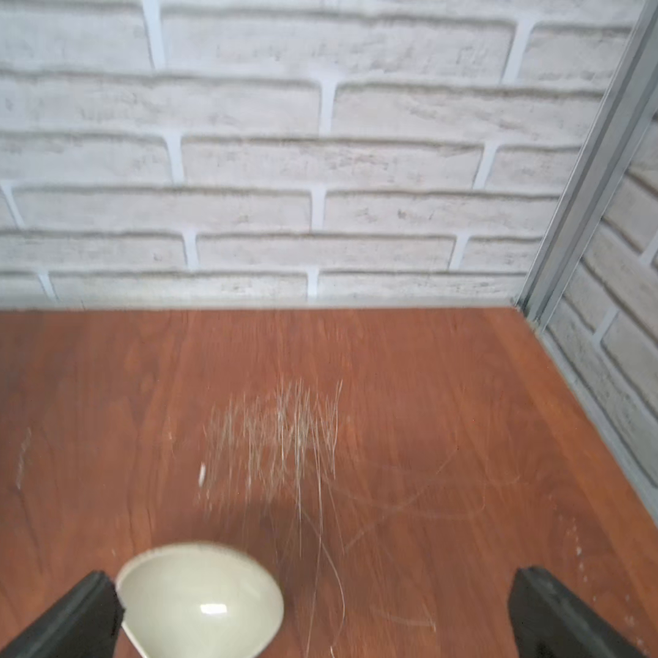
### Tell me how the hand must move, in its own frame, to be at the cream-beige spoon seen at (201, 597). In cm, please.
6.9 cm left / 13.1 cm down / 9.2 cm forward.

